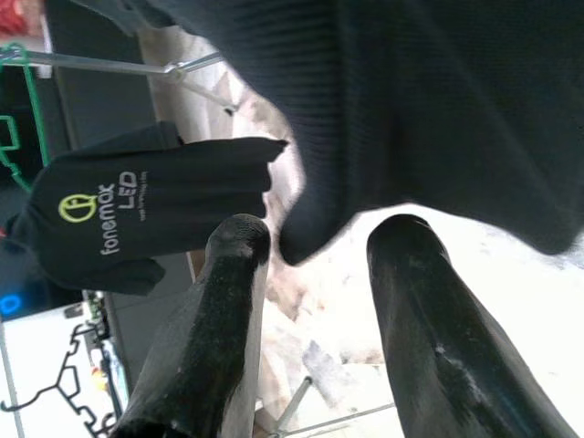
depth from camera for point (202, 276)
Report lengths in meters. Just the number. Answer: 0.073
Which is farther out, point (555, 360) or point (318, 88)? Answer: point (555, 360)
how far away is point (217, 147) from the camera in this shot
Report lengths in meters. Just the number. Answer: 0.870
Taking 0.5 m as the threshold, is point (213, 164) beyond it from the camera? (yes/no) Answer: Yes.
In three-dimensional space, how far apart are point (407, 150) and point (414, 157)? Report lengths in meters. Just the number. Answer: 0.003
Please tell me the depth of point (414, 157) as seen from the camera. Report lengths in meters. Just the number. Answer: 0.082
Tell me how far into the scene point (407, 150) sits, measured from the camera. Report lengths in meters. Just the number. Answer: 0.080
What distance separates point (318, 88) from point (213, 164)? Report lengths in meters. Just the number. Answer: 0.856
